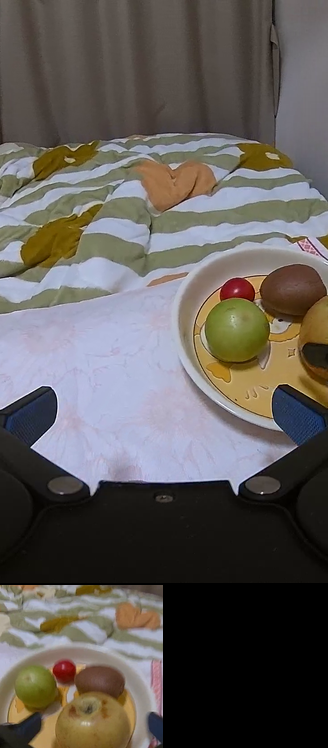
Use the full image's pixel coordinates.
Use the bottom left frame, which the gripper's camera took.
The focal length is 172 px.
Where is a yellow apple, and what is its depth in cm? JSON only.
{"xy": [92, 727], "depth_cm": 13.0}
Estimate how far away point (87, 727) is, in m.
0.131
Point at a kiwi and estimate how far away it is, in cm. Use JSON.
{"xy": [100, 681], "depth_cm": 19.8}
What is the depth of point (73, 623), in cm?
63.5
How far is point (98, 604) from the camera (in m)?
0.850
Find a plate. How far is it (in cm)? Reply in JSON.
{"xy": [141, 681], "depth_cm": 21.1}
